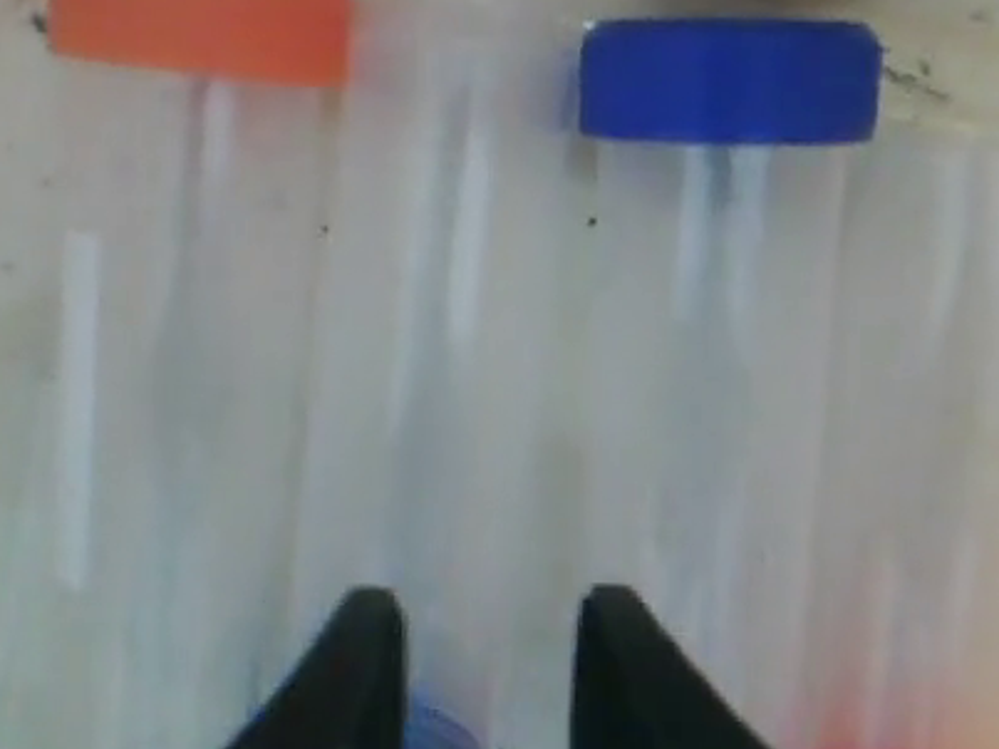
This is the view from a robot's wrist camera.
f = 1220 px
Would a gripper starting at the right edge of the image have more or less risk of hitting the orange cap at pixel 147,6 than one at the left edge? less
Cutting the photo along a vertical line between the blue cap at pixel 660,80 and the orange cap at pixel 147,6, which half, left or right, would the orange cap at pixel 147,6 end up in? left
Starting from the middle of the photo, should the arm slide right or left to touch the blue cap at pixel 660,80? right
